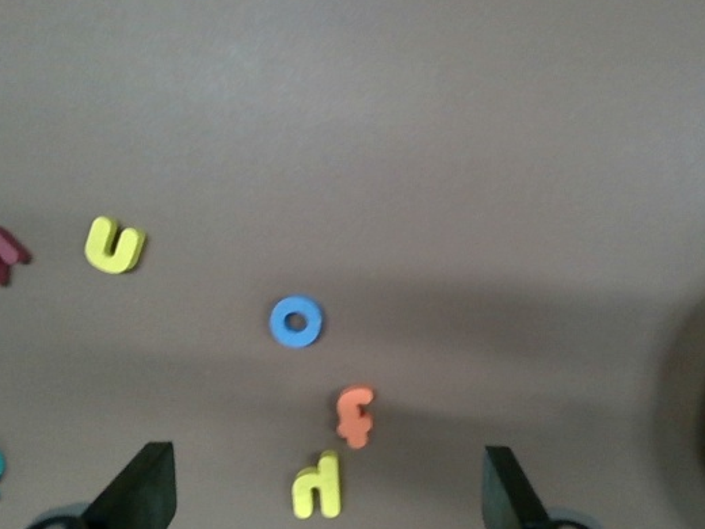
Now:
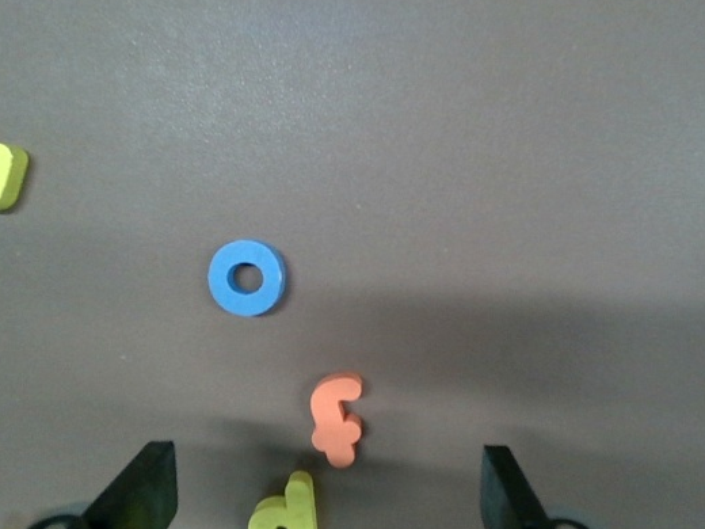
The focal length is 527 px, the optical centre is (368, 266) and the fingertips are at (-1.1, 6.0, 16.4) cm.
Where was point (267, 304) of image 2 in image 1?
[310, 339]
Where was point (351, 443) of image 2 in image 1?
[365, 432]
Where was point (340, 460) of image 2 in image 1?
[357, 443]
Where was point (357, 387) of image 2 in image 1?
[369, 395]
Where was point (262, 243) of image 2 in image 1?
[308, 298]
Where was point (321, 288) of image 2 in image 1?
[347, 327]
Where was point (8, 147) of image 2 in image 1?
[135, 230]
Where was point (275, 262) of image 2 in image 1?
[317, 311]
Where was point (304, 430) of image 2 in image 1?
[332, 423]
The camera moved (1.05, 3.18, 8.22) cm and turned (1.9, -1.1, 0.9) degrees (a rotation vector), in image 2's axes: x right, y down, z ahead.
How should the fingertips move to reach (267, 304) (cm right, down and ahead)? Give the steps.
Match in image 1: (310, 339)
Lens distortion: small
Without the rotation = (310, 339) rotated by (-1.9, 1.1, -0.9) degrees = (321, 358)
Parallax in x = 321 - 267 = 54 px
Pixels from centre = 321 - 368 = -47 px
Depth = (focal length · move right - pixels from centre · move ahead) / parallax = (527 · 1.05 - (-47) · 8.22) / 54 = (553.35 - (-386.34)) / 54 = 939.69 / 54 = 17.4 cm
Right of the camera = (x - centre x) · depth / focal length = (267 - 368) · 17.4 / 527 = -3.3 cm
Down from the camera = (y - centre y) · depth / focal length = (304 - 266) · 17.4 / 527 = 1.3 cm
Offset = (right, down, depth) - fingertips = (-3.3, 1.3, 17.4) - (-1.1, 6.0, 16.4) = (-2.2, -4.7, 1.0) cm
Would the fingertips close on that exact spot? no
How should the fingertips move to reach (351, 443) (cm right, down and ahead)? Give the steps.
Match in image 1: (365, 432)
Lens distortion: small
Without the rotation = (365, 432) rotated by (-1.9, 1.1, -0.9) degrees = (378, 451)
Parallax in x = 378 - 351 = 27 px
Pixels from centre = 378 - 368 = 10 px
Depth = (focal length · move right - pixels from centre · move ahead) / parallax = (527 · 1.05 - 10 · 8.22) / 27 = (553.35 - 82.2) / 27 = 471.15 / 27 = 17.4 cm
Right of the camera = (x - centre x) · depth / focal length = (351 - 368) · 17.4 / 527 = -0.6 cm
Down from the camera = (y - centre y) · depth / focal length = (443 - 266) · 17.4 / 527 = 5.8 cm
Offset = (right, down, depth) - fingertips = (-0.6, 5.8, 17.4) - (-1.1, 6.0, 16.4) = (0.5, -0.2, 1.0) cm
Would the fingertips close on that exact spot? maybe
